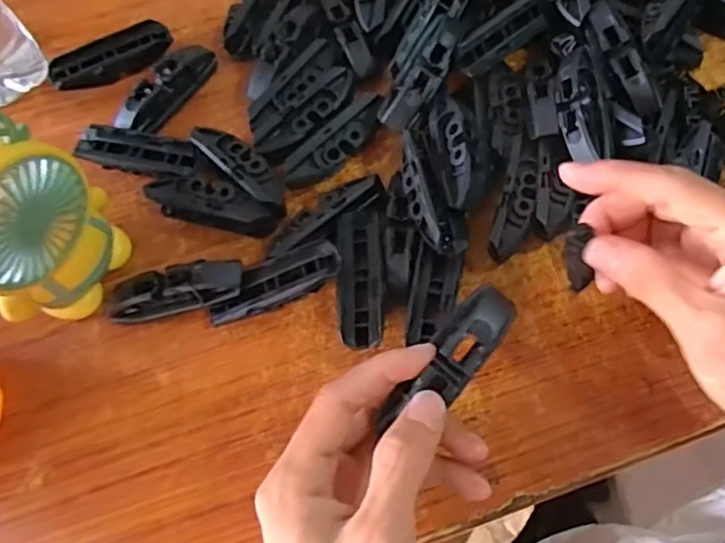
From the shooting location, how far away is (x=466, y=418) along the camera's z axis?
310 mm

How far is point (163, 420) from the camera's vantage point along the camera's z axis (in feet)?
1.114

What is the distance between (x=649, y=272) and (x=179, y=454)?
0.758 feet

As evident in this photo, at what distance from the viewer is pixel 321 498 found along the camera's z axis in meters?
0.244

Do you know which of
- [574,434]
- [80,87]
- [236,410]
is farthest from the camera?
[80,87]

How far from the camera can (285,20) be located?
0.389 metres

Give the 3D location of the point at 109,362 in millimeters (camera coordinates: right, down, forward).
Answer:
(-124, 44, 356)

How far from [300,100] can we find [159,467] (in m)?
0.201

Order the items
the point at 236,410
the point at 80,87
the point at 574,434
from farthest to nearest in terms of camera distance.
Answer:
the point at 80,87, the point at 236,410, the point at 574,434

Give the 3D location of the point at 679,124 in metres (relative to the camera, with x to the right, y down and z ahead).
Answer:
(0.175, -0.081, 0.329)

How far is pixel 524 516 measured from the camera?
0.409 metres

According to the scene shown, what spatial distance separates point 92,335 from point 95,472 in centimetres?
6.8

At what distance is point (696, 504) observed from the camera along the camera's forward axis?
508 mm

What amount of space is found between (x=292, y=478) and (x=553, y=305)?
154 millimetres

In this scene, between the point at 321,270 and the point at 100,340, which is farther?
the point at 100,340

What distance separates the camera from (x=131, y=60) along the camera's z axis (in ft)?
1.368

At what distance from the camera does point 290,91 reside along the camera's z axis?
377 mm

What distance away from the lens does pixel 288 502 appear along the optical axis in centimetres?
24.0

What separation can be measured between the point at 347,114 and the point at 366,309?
0.374 feet

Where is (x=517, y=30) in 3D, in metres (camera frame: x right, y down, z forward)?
(0.090, -0.141, 0.356)

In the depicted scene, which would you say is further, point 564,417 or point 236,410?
point 236,410

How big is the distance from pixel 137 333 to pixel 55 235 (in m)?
0.066
